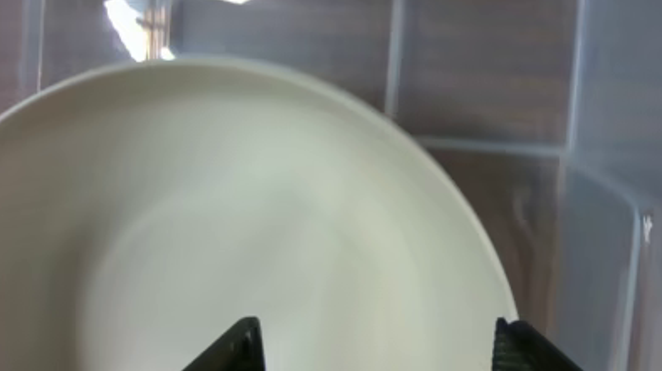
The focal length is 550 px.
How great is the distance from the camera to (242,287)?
0.22m

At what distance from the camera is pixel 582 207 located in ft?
0.64

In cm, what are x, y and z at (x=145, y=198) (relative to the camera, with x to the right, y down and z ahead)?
(-6.9, 0.5, 21.5)

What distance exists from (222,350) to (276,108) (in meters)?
0.12

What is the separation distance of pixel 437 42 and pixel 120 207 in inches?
5.33

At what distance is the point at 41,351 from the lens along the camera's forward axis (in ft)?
0.72

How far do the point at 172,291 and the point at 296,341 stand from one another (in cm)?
5.2

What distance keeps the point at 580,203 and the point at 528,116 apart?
0.124ft

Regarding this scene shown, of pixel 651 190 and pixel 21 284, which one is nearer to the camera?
pixel 651 190

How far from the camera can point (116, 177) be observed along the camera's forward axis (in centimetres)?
20.9

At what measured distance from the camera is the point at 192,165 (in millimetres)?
207

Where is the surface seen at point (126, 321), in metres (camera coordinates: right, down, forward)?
(-0.077, 0.052, 0.224)

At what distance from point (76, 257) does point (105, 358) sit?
41mm

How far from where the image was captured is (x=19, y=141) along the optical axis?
0.624 ft

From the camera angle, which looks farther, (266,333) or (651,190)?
(266,333)

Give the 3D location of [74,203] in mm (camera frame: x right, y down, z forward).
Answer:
(-92, 6, 211)

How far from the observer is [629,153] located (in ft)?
0.62

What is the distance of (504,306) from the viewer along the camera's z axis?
0.16m

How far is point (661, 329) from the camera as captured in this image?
0.19 metres
